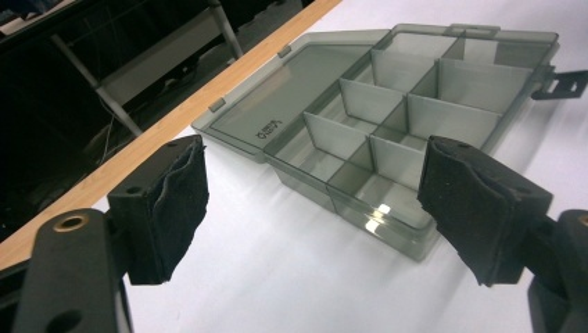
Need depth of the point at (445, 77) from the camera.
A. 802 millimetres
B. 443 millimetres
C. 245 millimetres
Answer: C. 245 millimetres
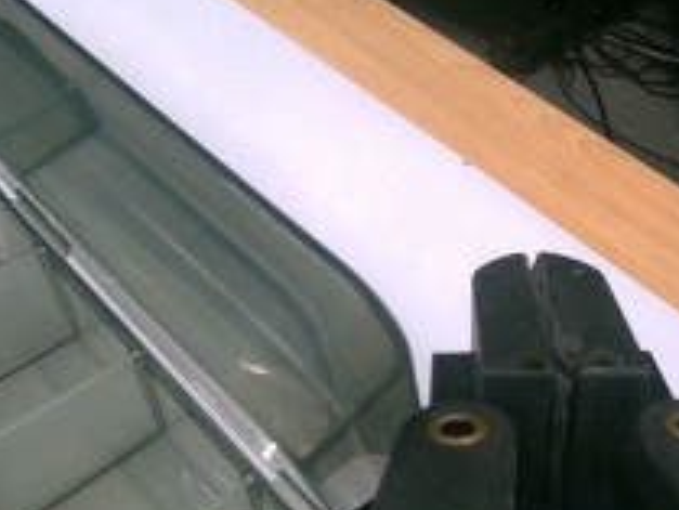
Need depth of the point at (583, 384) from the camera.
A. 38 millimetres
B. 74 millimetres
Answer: B. 74 millimetres
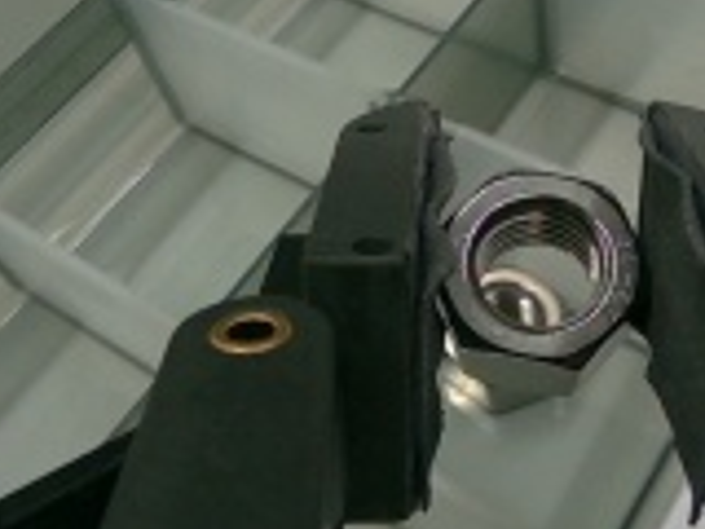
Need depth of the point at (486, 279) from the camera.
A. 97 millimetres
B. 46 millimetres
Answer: A. 97 millimetres
